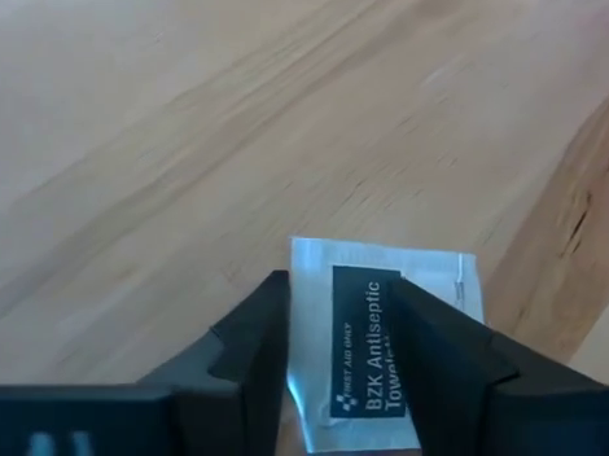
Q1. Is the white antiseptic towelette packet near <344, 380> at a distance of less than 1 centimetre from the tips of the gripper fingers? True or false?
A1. false

